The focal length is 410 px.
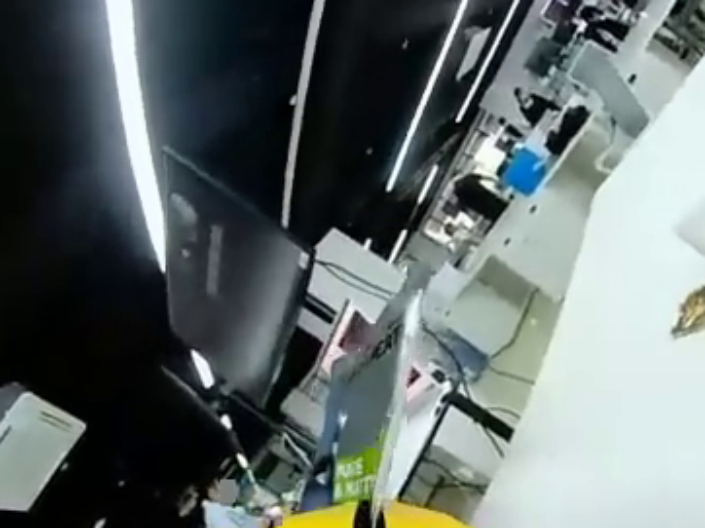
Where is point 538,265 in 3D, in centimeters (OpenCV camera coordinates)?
(136.1, -1.7, 282.2)

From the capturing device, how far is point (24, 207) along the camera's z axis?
167.0 cm

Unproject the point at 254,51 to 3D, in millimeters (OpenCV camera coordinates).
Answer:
(-665, -1459, 2484)

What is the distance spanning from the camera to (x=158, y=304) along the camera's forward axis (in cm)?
314.6

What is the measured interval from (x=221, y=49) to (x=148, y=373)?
283.9 centimetres

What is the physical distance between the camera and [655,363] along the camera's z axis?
1.159 feet

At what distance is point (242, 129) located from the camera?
9.582 ft

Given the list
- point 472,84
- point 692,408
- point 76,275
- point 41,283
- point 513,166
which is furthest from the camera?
point 472,84

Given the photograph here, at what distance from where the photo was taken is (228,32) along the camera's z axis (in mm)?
2202

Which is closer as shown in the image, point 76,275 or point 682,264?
point 682,264

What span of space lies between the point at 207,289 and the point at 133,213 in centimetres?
198.8

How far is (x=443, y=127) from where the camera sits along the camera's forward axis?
5426 mm

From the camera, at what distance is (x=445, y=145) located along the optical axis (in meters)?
5.552

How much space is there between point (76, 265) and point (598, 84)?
3268 millimetres

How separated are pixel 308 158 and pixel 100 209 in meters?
2.199

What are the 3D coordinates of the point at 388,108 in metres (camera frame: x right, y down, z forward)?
(0.399, -1.832, 4.568)

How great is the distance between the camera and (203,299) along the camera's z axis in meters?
0.894

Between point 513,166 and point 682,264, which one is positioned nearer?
point 682,264

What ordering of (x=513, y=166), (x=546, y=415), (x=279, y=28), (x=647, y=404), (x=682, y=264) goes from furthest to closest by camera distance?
(x=513, y=166) > (x=279, y=28) > (x=546, y=415) > (x=682, y=264) > (x=647, y=404)

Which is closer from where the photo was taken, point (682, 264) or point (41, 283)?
point (682, 264)

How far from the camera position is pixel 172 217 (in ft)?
2.588

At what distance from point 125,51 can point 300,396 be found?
14.336 feet

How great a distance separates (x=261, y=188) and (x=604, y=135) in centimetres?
278.1
